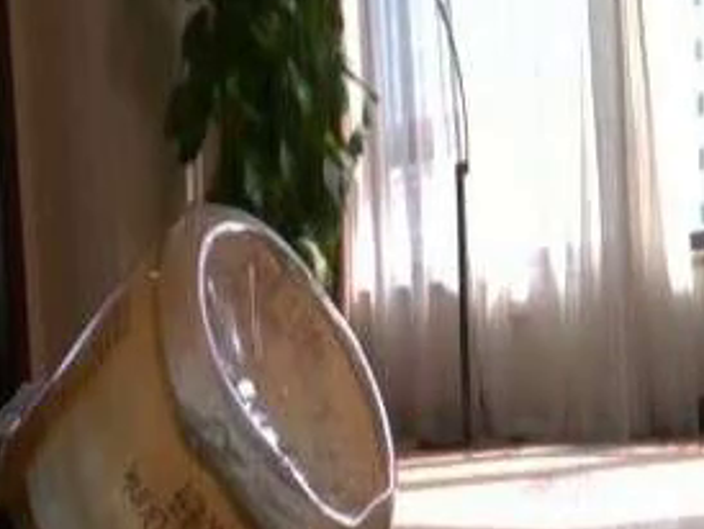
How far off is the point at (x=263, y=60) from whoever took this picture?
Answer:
about 2.81 metres
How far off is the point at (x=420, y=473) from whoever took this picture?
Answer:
about 2.69 metres
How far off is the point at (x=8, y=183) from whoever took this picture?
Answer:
about 2.93 metres
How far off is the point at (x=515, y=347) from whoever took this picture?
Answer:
about 3.24 metres
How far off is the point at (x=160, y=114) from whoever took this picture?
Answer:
about 3.15 metres
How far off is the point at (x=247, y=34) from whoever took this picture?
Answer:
about 2.78 metres
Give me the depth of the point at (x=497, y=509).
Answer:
about 2.16 metres
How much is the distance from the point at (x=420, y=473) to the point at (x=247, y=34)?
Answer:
about 1.21 metres
